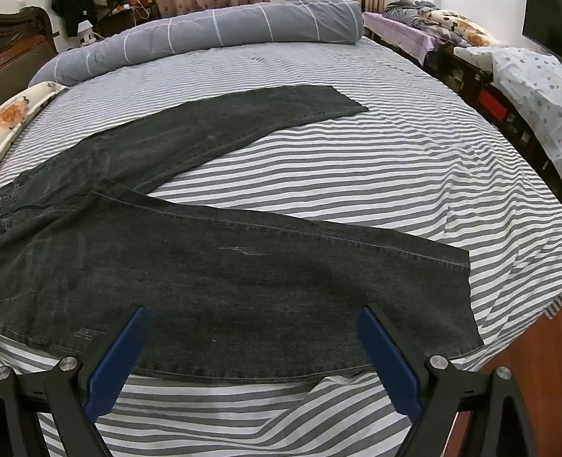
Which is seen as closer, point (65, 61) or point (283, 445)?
point (283, 445)

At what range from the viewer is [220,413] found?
201mm

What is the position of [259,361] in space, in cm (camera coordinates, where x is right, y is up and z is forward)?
(-1.9, -12.6, 23.1)

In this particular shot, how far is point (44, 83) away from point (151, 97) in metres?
0.63

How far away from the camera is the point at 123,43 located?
74.2 cm

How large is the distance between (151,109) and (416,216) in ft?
1.91

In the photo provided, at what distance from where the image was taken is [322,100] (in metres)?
0.52

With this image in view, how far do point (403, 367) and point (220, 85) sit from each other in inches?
27.14

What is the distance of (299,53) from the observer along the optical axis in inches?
30.80

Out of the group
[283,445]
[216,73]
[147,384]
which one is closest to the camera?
[283,445]

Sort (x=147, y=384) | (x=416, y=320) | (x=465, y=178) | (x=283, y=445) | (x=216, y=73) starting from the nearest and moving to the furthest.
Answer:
(x=283, y=445) → (x=147, y=384) → (x=416, y=320) → (x=465, y=178) → (x=216, y=73)

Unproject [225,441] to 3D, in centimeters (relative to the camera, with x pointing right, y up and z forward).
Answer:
(-4.4, -19.0, 17.9)

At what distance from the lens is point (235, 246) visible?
291mm

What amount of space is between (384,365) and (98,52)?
1.27 metres

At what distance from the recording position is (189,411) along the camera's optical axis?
7.82 inches

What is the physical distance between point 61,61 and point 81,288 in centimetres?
117.7

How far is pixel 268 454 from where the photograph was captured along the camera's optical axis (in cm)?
15.0

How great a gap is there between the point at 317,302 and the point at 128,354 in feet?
0.69

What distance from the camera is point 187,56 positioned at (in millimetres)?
792

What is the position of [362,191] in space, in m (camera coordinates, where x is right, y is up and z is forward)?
(0.115, 0.052, 0.365)

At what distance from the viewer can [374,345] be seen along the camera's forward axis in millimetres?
96

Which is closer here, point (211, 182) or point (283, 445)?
point (283, 445)

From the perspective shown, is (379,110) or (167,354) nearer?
(167,354)
